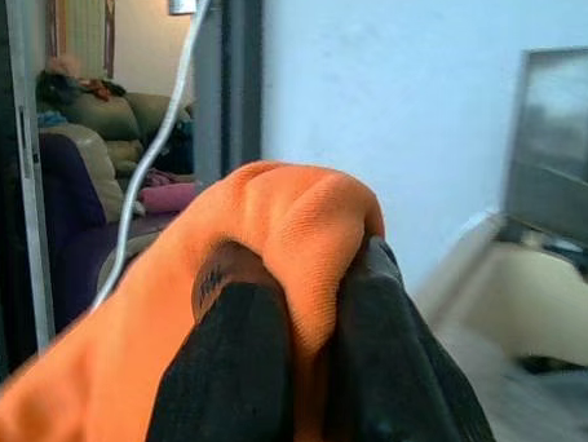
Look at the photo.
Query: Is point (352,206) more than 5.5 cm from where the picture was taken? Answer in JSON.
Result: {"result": true}
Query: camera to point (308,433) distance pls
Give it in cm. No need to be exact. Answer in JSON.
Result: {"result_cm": 7}
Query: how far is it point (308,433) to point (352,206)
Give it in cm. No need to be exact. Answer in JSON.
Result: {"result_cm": 3}
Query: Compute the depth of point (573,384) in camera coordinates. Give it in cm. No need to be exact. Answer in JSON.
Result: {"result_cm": 42}
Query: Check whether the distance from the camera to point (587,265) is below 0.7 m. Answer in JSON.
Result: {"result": true}
